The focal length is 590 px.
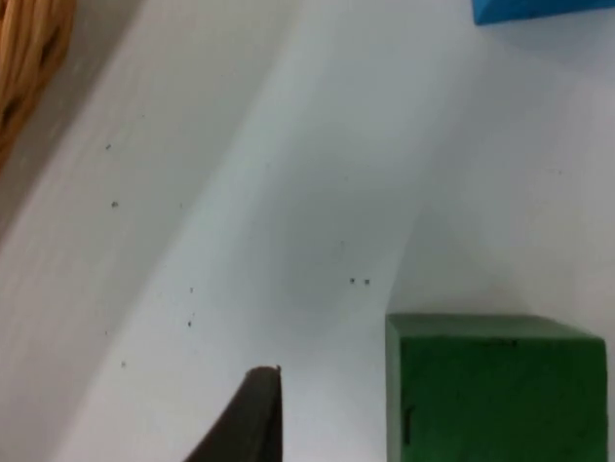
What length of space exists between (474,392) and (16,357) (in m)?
0.149

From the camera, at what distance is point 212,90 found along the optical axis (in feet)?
0.652

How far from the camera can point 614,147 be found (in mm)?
191

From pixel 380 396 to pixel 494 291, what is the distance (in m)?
0.050

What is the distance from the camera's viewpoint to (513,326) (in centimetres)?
16.6

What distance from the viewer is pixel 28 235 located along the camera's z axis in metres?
0.201

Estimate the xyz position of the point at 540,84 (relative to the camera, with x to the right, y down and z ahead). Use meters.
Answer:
(0.074, -0.047, 0.193)

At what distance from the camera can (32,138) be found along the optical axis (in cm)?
20.1

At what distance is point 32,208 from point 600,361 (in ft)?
0.578

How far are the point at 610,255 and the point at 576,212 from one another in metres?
0.017

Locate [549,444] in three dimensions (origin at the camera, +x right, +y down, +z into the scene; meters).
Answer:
(0.057, 0.051, 0.141)

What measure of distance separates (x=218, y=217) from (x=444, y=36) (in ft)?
0.308

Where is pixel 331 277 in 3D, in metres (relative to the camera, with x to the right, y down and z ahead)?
(0.008, 0.015, 0.194)

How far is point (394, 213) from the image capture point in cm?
19.4

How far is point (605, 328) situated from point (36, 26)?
0.183 meters

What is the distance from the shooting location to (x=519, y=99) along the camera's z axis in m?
0.193

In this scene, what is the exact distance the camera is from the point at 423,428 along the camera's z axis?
5.60 inches

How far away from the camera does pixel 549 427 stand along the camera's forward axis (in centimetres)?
14.1
